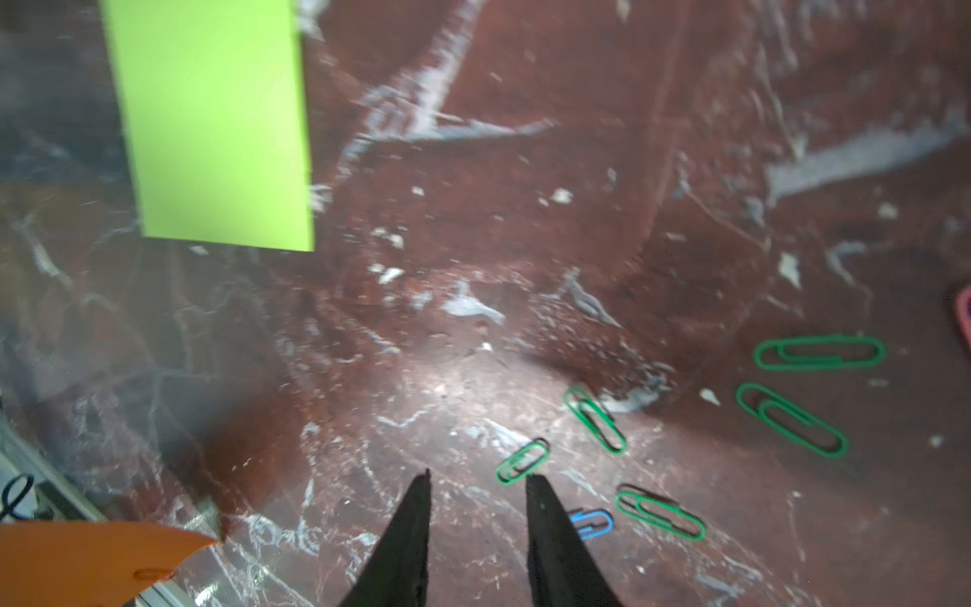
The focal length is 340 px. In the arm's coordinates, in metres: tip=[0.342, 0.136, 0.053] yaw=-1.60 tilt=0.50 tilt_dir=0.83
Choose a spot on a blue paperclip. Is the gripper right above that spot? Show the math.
Blue paperclip: pixel (594, 529)
Going straight down, the gripper lands at: (521, 421)
Offset right in the image ≈ 0.029 m
Offset up in the image ≈ -0.035 m
Image right, in the arm's axes = (cos(yaw), sin(yaw)) = (cos(-1.60), sin(-1.60)) = (-0.029, -1.000)
Image up, in the arm's axes = (-sin(yaw), cos(yaw)) = (1.000, -0.029)
Move = offset right * image right + offset up * image up = 0.029 * (-0.029, -1.000) + (-0.035) * (1.000, -0.029) = (-0.036, -0.028) m
Goal = tip + move = (0.342, 0.136) + (-0.036, -0.028) = (0.306, 0.108) m
Distance to move = sqrt((-0.036)^2 + (-0.028)^2) = 0.046 m
Lined up (within 0.02 m)? 0.046 >= 0.02, so no
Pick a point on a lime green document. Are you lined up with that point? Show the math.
Lime green document: pixel (204, 57)
Going straight down, the gripper lands at: (521, 421)
Offset right in the image ≈ -0.169 m
Offset up in the image ≈ 0.152 m
Image right, in the arm's axes = (cos(yaw), sin(yaw)) = (cos(-1.60), sin(-1.60)) = (-0.029, -1.000)
Image up, in the arm's axes = (-sin(yaw), cos(yaw)) = (1.000, -0.029)
Move = offset right * image right + offset up * image up = -0.169 * (-0.029, -1.000) + 0.152 * (1.000, -0.029) = (0.157, 0.165) m
Goal = tip + move = (0.342, 0.136) + (0.157, 0.165) = (0.499, 0.301) m
Distance to move = sqrt(0.157^2 + 0.165^2) = 0.228 m
Lined up (within 0.02 m)? 0.228 >= 0.02, so no
